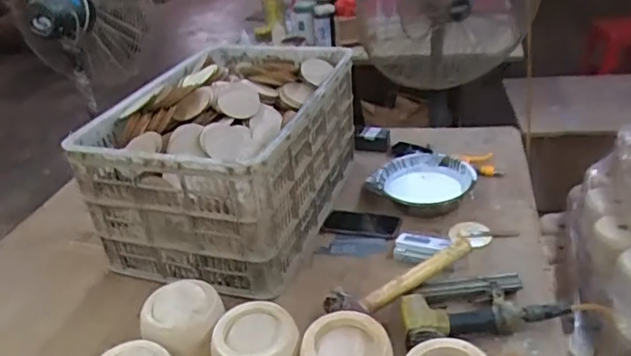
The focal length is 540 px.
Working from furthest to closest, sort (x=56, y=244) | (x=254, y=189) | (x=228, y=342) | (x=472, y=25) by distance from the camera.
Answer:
(x=472, y=25)
(x=56, y=244)
(x=254, y=189)
(x=228, y=342)

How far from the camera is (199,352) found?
2.629ft

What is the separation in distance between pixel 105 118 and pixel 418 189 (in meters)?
0.661

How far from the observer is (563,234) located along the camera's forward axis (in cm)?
155.8

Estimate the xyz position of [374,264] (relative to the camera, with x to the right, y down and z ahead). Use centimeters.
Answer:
(11.1, 16.3, 102.5)

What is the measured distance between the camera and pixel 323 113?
3.529 ft

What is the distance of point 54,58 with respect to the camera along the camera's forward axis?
152.9 centimetres

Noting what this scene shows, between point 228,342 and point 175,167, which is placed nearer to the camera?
point 228,342

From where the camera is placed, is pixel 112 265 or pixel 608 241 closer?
pixel 112 265

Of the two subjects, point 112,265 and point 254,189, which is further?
point 112,265

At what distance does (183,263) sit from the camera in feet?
3.316

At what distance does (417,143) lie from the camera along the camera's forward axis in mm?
1348

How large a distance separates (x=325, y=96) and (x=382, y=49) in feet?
3.267

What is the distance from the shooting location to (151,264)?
1.037 meters

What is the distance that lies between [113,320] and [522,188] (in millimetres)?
855

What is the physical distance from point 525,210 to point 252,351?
0.649 meters

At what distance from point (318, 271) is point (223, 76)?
1.496ft

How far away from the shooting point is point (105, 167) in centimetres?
94.0

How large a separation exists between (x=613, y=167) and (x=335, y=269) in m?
0.846

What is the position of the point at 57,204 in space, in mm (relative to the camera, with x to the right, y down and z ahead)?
(-602, 62, 1273)

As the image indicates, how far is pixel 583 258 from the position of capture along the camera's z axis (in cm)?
126.8

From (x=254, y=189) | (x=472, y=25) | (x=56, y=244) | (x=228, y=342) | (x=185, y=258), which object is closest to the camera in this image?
(x=228, y=342)

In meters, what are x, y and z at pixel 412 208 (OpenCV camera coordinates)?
(0.200, 0.062, 1.119)
